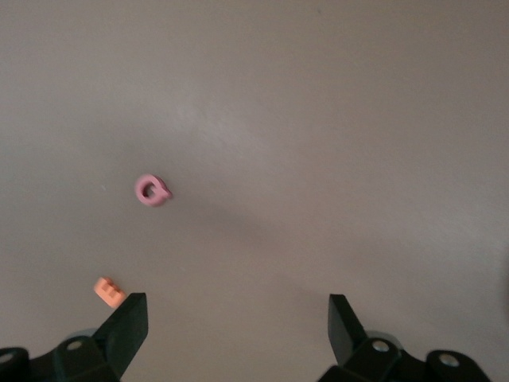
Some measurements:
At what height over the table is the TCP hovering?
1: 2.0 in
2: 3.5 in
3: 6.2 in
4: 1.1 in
3
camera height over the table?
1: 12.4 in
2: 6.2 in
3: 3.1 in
1
